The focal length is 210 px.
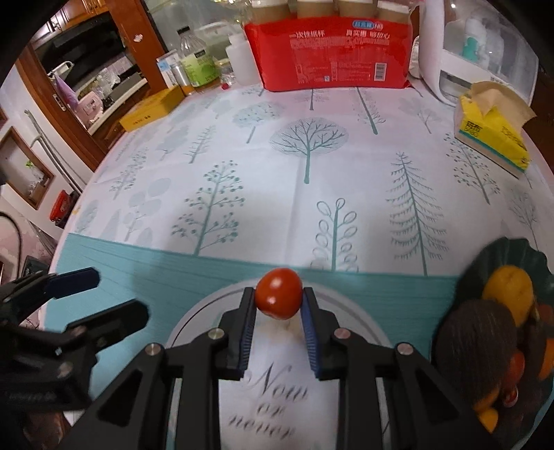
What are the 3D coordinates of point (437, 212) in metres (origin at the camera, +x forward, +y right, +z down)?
(0.162, 0.154, -0.025)

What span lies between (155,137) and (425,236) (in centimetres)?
47.4

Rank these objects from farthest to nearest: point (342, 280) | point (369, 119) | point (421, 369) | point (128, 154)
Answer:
point (128, 154)
point (369, 119)
point (342, 280)
point (421, 369)

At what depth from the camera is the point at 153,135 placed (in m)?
0.359

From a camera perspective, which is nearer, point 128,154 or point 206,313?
point 206,313

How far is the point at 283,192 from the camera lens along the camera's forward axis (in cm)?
20.7

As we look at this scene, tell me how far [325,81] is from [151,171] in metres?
0.332

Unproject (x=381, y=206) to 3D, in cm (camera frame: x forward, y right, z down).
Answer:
(17.8, 9.6, -3.0)

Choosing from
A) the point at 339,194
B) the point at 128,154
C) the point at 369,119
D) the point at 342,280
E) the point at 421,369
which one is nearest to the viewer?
the point at 421,369

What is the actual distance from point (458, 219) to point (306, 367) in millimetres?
195

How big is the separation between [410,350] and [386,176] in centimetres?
17.9

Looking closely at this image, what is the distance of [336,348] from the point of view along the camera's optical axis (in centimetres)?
7.3

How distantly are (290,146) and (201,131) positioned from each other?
0.569 feet

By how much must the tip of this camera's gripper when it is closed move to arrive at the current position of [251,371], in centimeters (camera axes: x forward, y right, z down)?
(0.7, -2.1, 6.4)

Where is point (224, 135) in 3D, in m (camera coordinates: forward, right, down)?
(0.281, -0.079, -0.152)

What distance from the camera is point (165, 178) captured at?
0.867ft

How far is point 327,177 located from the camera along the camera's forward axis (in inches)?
8.06

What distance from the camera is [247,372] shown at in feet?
0.447

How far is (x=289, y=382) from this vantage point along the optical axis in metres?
0.127

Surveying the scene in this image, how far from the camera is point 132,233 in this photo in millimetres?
230

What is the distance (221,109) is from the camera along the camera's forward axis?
0.333 m

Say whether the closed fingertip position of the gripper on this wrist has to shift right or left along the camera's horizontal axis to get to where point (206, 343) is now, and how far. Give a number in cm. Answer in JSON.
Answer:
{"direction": "left", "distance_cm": 2.9}

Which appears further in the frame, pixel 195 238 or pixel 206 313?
pixel 195 238

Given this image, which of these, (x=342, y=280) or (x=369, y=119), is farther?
(x=369, y=119)

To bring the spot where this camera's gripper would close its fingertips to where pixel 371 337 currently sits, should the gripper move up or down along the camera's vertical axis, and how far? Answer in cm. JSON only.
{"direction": "down", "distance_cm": 3.6}

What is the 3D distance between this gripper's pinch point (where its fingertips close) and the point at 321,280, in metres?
0.044

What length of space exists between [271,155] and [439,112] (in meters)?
0.303
